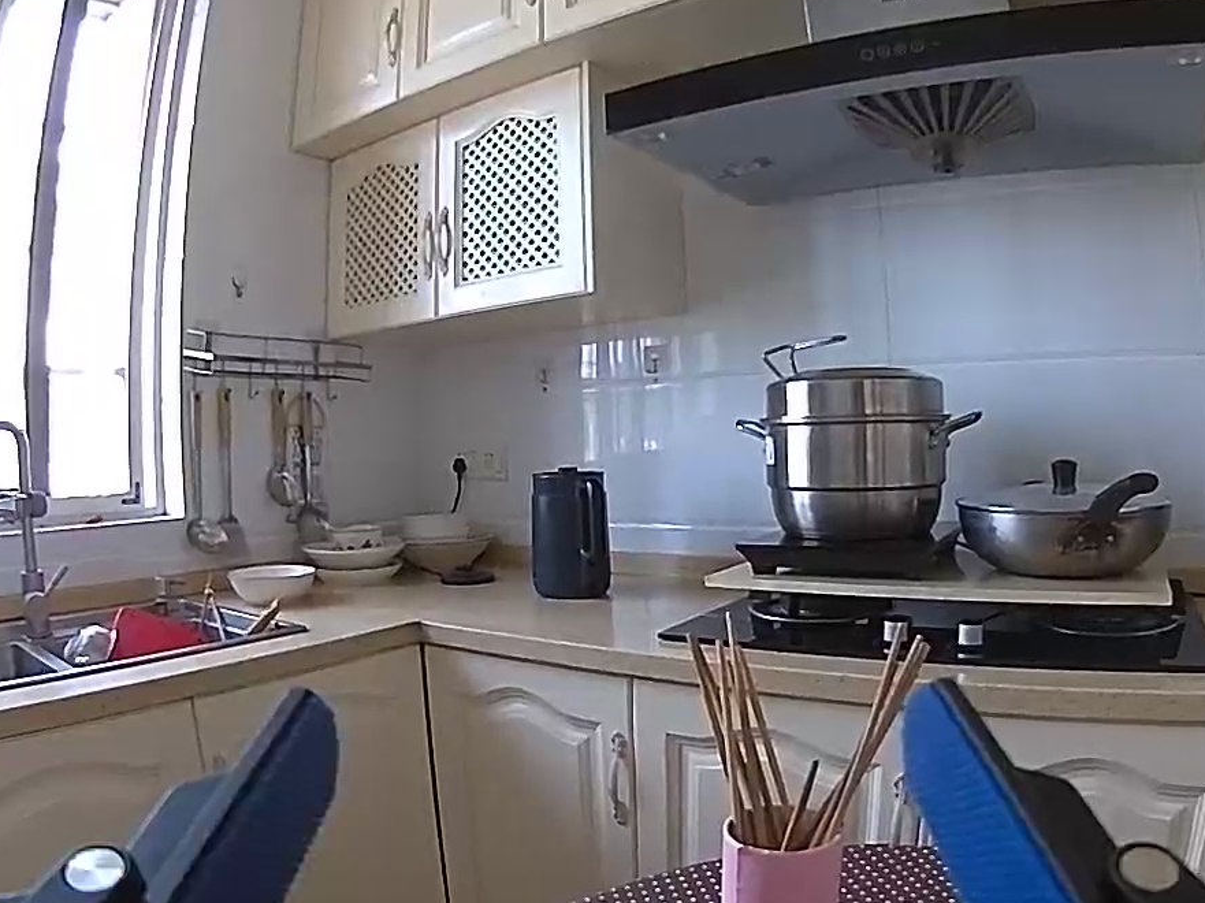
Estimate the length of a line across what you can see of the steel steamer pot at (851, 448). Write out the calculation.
Physical size ≈ 28.3 cm
Edge pixels: (760, 417), (942, 491)
Apparent size = √((942 - 760)² + (491 - 417)²) = 196 px
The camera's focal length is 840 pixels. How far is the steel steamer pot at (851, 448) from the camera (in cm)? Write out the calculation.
Depth = focal length × physical size / apparent size = 840 × 28.3 / 196 = 121.3 cm
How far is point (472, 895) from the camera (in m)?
1.310
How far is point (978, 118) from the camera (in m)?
1.094
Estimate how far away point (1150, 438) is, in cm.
119.5
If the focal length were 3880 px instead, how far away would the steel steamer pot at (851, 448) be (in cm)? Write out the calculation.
Depth = focal length × physical size / apparent size = 3880 × 28.3 / 196 = 560.2 cm
